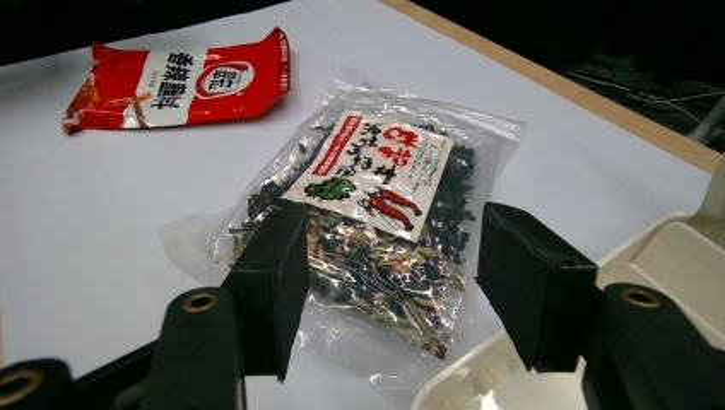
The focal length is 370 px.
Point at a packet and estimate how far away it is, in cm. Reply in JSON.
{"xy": [149, 89], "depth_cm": 38.1}
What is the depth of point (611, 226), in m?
0.280
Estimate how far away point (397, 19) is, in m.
0.527
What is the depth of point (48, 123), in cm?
35.5
